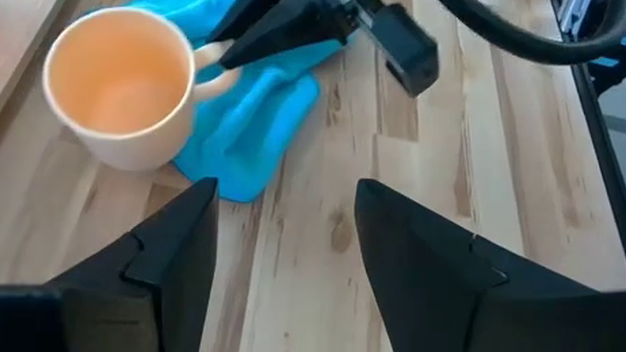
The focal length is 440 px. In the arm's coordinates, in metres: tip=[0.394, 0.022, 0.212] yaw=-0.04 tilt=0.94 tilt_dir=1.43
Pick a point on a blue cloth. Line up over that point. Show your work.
Blue cloth: pixel (252, 99)
Spot straight below the gripper: (224, 335)
Gap right in the image ≈ 0.015 m
Gap up in the image ≈ 0.182 m
Image right, in the arm's axes = (cos(yaw), sin(yaw)) = (cos(-0.04), sin(-0.04)) = (0.999, -0.040)
Image up, in the arm's axes = (-sin(yaw), cos(yaw)) = (0.040, 0.999)
Move = gap right * image right + gap up * image up = 0.015 * (0.999, -0.040) + 0.182 * (0.040, 0.999) = (0.022, 0.181) m
New position = tip + move = (0.394, 0.022) + (0.022, 0.181) = (0.416, 0.203) m
Distance to move = sqrt(0.022^2 + 0.181^2) = 0.182 m
Already lined up (within 0.02 m)? 0.182 >= 0.02, so no
